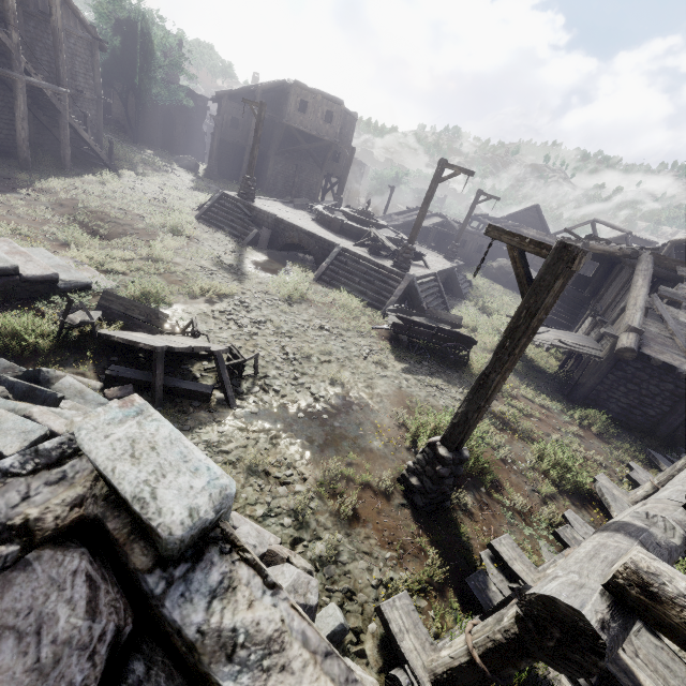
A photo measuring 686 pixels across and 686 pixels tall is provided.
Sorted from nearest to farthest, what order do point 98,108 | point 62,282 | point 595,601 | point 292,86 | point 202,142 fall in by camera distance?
1. point 595,601
2. point 62,282
3. point 98,108
4. point 292,86
5. point 202,142

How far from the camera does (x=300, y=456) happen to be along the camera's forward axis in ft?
20.7

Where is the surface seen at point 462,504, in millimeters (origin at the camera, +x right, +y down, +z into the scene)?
(2287, 3086, 6562)

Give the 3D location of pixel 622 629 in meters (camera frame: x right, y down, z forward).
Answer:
(2.01, 2.07, 2.47)

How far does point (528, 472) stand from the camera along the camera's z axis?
791 cm

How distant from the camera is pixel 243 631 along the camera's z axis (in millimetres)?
775

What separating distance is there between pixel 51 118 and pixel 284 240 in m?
14.2

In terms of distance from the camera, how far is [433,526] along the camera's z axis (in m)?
5.82

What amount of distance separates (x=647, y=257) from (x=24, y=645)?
64.9 ft

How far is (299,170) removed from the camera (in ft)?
109

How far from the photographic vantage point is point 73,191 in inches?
611

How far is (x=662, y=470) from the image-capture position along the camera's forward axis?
971 cm

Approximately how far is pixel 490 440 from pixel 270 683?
29.1ft

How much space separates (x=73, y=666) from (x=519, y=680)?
5046mm

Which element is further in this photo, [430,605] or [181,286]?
[181,286]

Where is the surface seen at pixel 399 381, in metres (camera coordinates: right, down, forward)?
(1.64, 1.11, 9.98)

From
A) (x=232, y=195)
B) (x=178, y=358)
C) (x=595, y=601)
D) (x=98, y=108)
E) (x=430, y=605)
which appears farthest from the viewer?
(x=98, y=108)

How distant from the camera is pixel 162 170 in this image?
25.9 m

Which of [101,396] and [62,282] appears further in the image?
[62,282]

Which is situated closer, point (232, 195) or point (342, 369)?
point (342, 369)

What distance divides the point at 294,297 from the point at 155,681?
12169mm

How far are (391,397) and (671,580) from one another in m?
6.78

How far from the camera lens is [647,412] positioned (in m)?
12.0
